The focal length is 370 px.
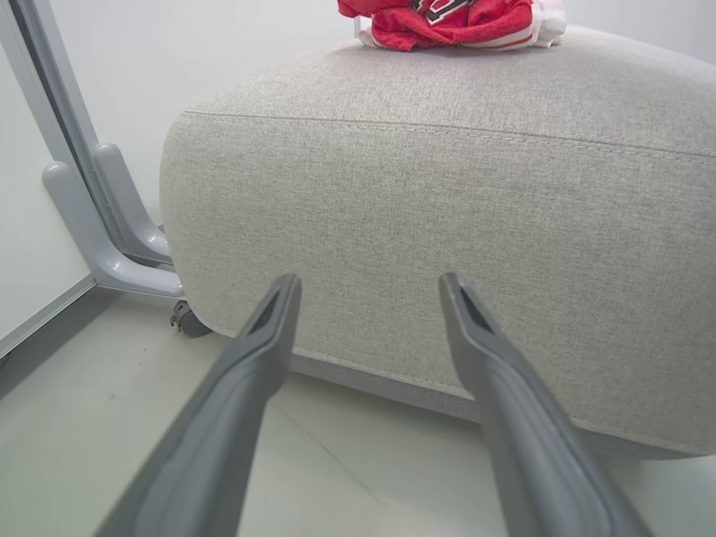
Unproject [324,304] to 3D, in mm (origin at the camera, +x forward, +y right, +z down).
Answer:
(308, -28, 30)

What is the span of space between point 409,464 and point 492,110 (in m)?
0.353

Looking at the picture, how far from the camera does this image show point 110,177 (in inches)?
21.41

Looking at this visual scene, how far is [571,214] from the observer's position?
206mm

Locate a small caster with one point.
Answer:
(186,320)

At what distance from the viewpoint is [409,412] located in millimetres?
434

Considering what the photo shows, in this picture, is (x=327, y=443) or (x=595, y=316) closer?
(x=595, y=316)

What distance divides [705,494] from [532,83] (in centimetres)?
43.1

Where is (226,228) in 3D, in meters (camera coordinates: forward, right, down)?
(0.305, -0.107, -0.033)

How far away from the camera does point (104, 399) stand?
18.45 inches

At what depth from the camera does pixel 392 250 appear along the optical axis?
0.841ft

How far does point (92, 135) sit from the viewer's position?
512mm

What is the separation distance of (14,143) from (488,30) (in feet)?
1.729

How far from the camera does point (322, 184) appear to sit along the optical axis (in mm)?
256

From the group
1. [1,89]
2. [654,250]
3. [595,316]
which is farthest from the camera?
[1,89]

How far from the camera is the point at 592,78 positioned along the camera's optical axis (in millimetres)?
232

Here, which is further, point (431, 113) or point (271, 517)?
point (271, 517)

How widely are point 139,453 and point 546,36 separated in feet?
1.886
